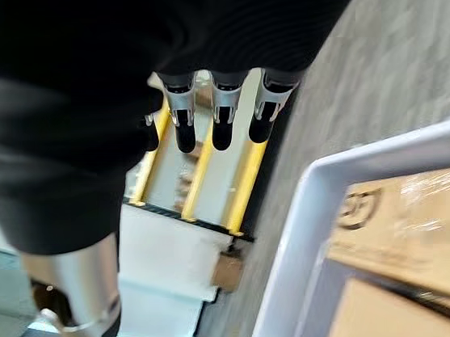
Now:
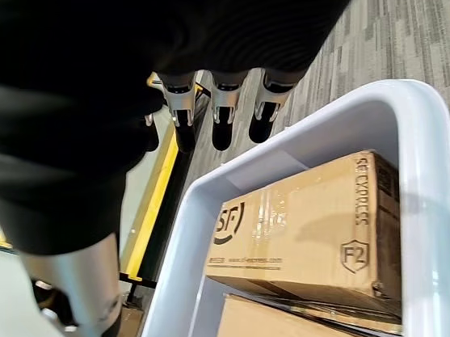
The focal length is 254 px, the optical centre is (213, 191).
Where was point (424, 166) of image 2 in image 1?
out of view
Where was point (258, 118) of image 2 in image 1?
on the gripper
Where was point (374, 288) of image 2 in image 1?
out of view
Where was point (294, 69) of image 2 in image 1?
on the gripper
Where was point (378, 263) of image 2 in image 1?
out of view
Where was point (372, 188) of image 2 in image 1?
out of view
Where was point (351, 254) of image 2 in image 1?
out of view
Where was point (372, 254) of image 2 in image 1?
out of view
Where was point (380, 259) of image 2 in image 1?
out of view
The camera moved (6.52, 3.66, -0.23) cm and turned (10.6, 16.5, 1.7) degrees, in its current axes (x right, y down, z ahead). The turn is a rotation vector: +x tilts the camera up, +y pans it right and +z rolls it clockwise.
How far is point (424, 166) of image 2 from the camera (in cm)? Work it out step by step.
Same point in image 1: out of view, so can't triangulate
Depth by eye ≈ 12.6 cm
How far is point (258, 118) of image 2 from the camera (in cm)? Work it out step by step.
Same point in image 1: it moves with the camera, so can't triangulate
Depth by eye ≈ 14.7 cm
